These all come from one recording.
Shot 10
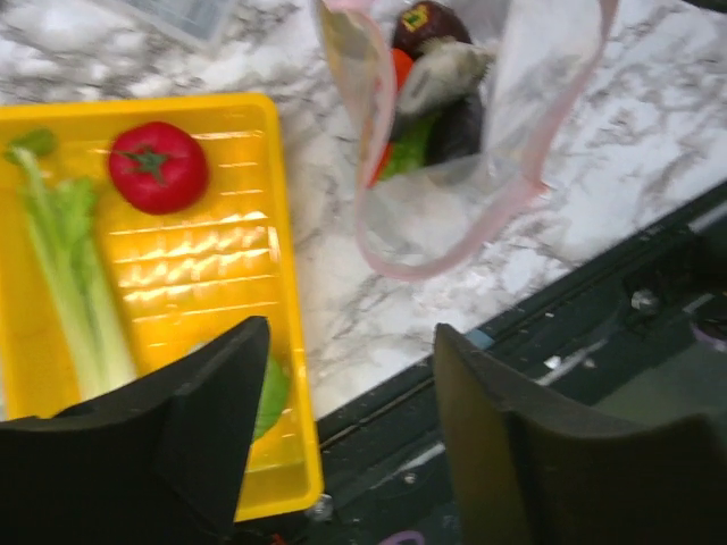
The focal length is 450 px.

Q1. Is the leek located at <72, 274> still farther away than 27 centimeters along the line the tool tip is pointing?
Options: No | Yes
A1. No

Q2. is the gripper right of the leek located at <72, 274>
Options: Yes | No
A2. Yes

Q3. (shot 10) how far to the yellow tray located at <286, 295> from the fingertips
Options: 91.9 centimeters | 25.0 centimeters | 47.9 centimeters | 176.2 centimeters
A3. 25.0 centimeters

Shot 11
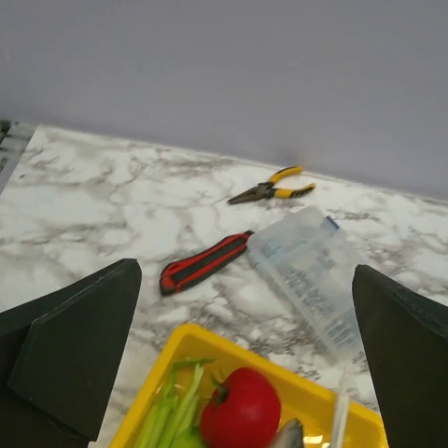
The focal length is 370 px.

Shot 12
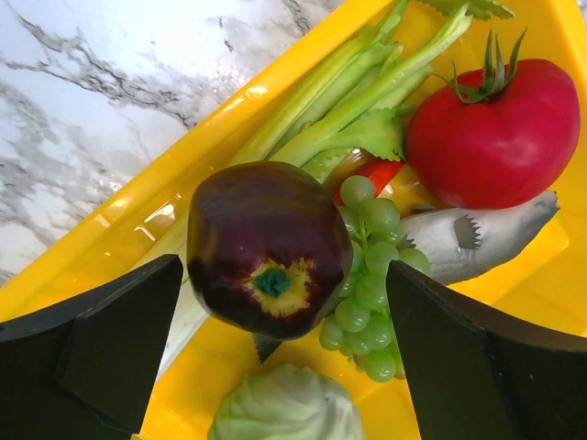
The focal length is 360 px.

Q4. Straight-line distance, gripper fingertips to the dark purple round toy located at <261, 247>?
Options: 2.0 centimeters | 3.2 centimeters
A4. 3.2 centimeters

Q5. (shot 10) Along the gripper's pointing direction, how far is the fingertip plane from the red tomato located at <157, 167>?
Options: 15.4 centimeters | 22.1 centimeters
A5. 22.1 centimeters

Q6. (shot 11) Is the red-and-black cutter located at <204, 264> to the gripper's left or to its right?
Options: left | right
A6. left

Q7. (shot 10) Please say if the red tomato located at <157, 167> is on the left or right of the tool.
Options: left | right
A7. left

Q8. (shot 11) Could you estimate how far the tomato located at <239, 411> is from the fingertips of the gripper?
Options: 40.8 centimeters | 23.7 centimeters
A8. 23.7 centimeters

